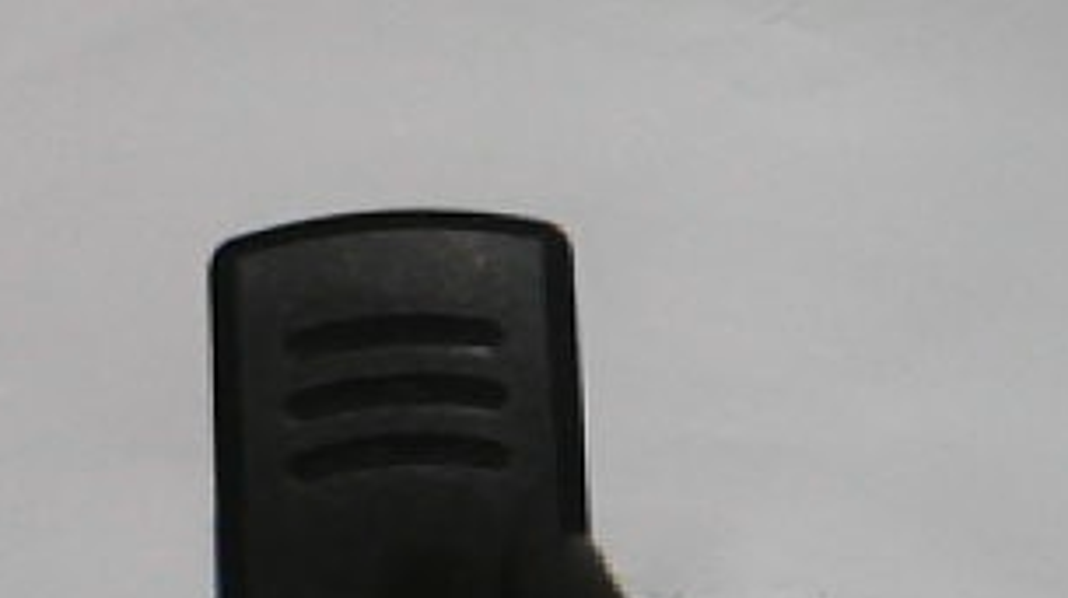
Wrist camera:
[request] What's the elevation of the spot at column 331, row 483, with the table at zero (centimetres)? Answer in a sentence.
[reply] It's 8.5 cm up.
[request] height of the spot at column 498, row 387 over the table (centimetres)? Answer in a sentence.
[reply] Its height is 8.7 cm.
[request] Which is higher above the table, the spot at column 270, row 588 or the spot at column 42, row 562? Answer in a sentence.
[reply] The spot at column 270, row 588 is higher.
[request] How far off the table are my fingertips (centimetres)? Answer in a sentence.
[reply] I'd estimate 10.2 cm.
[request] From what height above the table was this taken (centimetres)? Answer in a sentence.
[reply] It's 22.3 cm up.
